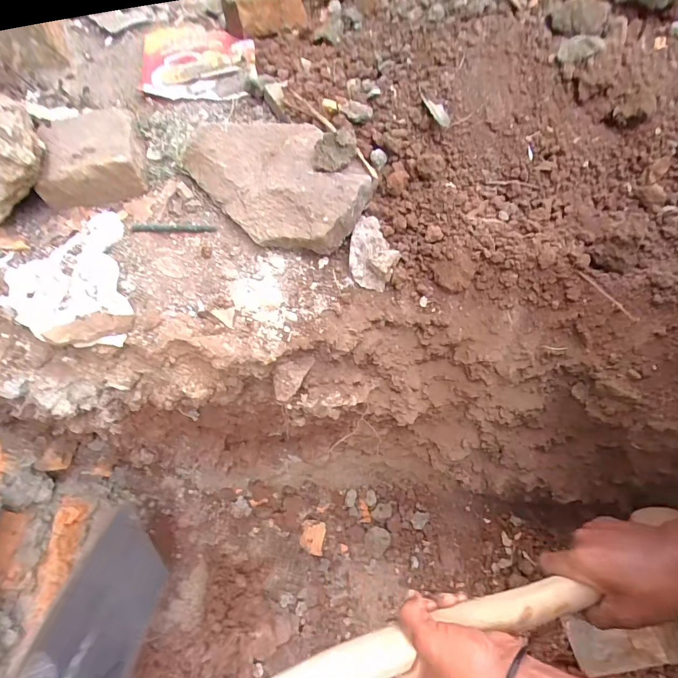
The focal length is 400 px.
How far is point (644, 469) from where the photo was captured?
1.463 ft

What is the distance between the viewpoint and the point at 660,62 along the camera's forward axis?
0.427 metres

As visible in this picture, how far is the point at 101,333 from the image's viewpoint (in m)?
0.365

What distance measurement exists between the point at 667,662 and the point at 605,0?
0.768 m

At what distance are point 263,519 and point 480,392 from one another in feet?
1.370

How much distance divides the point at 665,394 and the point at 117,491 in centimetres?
75.8

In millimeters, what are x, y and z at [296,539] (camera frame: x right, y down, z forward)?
(-70, 327, 659)

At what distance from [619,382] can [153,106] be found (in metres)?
0.683

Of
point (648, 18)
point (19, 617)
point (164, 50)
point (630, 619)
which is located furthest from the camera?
point (164, 50)

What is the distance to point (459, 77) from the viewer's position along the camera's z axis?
46.2cm

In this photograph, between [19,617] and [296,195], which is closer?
[296,195]

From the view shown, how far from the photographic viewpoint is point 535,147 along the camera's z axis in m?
0.454

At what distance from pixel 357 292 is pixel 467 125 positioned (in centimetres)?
22.9

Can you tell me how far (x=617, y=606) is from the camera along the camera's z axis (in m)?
0.379

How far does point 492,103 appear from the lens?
1.486 ft

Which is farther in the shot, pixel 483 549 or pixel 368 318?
pixel 483 549

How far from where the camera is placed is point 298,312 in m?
0.422

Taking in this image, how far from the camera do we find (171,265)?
42.9cm

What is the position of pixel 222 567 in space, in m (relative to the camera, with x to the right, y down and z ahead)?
(-0.179, 0.351, 0.617)

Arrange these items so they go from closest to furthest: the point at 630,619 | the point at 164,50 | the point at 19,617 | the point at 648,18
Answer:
the point at 630,619, the point at 648,18, the point at 19,617, the point at 164,50

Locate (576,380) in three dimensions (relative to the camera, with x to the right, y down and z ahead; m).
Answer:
(0.267, 0.046, 0.453)

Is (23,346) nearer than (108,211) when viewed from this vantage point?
Yes

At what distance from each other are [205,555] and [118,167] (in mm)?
589
